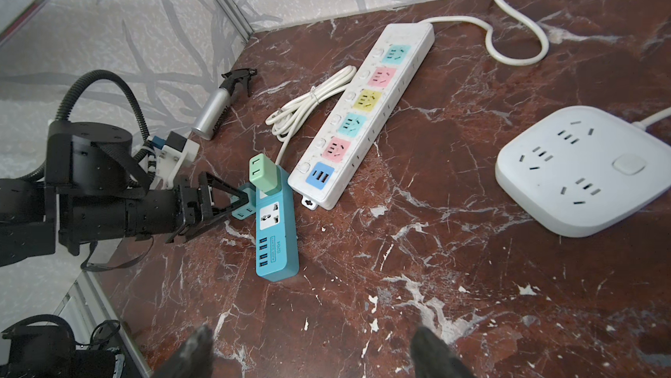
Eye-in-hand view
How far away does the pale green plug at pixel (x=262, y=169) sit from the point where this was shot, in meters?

0.367 m

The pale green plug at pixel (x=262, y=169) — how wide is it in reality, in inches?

1.6 in

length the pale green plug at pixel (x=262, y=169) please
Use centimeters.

6.0 cm

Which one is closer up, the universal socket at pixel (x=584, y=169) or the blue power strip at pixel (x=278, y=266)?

The universal socket

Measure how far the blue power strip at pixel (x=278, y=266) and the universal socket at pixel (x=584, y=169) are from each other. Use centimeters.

31.9 cm

